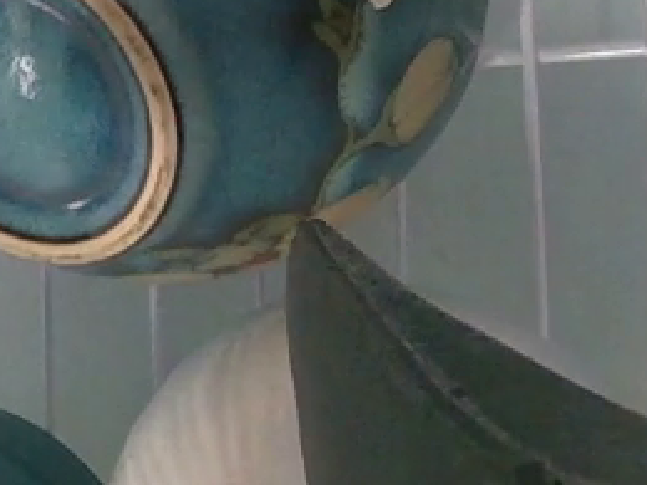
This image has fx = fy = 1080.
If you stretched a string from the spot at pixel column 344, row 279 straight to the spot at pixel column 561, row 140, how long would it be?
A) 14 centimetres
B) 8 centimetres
A)

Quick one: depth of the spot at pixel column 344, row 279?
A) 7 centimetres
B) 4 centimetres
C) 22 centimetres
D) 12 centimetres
D)

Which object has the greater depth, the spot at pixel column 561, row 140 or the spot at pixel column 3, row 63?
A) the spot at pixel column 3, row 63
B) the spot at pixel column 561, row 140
B)

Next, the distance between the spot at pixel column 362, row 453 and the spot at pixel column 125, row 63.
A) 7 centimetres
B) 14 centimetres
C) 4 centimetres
A)

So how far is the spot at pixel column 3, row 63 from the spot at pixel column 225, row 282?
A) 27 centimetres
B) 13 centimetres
B)

